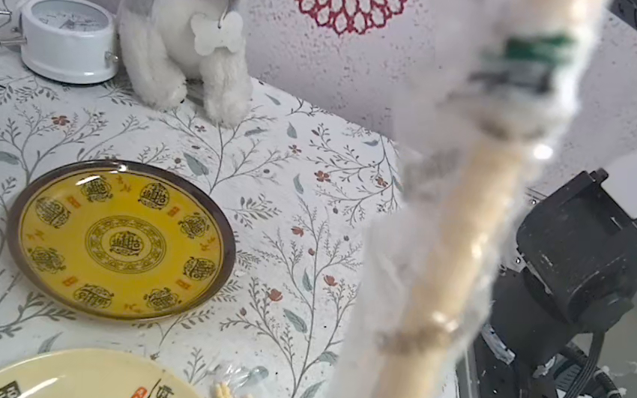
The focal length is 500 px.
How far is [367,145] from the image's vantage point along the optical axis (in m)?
0.616

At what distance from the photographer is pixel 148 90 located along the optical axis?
0.502 m

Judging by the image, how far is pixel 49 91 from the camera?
477 millimetres

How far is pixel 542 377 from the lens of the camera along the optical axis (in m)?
0.383

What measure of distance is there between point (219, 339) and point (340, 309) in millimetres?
104

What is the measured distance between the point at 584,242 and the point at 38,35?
0.479m

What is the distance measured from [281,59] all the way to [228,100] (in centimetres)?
16.6

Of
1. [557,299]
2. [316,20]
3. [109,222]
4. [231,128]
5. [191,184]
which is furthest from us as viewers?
[316,20]

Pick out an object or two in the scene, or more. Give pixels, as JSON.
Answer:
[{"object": "clear crinkly sleeve", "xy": [516, 70]}]

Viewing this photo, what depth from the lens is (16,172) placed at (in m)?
0.391

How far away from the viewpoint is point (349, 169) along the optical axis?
559 mm

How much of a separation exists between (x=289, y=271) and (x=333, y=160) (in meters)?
0.185

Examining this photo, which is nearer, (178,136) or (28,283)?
(28,283)

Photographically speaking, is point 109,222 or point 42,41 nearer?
point 109,222

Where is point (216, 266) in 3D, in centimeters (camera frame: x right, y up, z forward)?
(-7.6, -4.8, 37.4)

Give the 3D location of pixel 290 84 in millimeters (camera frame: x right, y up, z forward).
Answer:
(-38, 139, 678)

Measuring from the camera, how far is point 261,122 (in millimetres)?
566

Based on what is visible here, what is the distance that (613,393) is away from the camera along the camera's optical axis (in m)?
0.421
